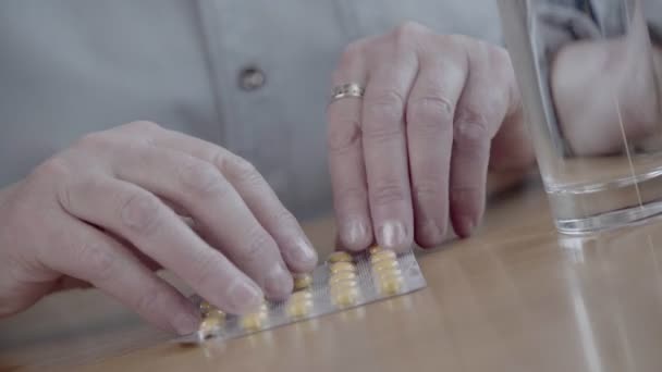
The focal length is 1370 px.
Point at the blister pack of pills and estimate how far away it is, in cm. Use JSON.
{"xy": [319, 293], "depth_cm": 54.8}
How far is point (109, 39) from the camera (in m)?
0.791
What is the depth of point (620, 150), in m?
0.527
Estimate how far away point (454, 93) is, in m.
0.627
